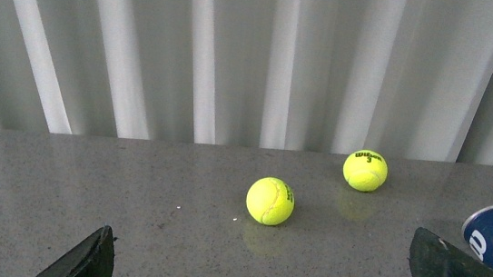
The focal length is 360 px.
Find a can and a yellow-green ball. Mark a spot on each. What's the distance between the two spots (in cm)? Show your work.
Can: pixel (489, 229), depth ≈ 42.8 cm
Yellow-green ball: pixel (366, 165), depth ≈ 58.2 cm
Gap across the image ≈ 11.7 cm
Depth gap = 58.2 - 42.8 = 15.4 cm
Total distance = √(gap across the image² + depth gap²) = √(11.7² + 15.4²) = 19.3 cm
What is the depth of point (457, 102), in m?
0.644
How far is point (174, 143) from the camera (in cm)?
72.3
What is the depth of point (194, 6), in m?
0.585
